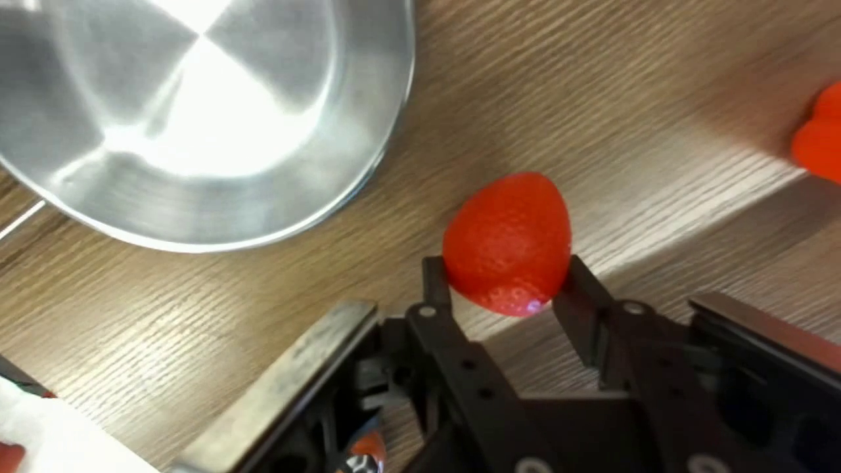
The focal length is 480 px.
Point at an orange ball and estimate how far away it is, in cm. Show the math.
Location: (816, 145)
Edge pixels: (816, 119), (816, 175)
Apparent size = 175 − 119 = 56 px
True size ≈ 2.1 cm
Depth = focal length × true size ÷ apparent size = 480 × 2.1 ÷ 56 = 18.0 cm
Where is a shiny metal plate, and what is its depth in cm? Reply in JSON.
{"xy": [200, 112], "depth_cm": 16.9}
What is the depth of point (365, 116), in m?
0.161
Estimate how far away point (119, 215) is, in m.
0.162
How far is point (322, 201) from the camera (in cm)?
16.5
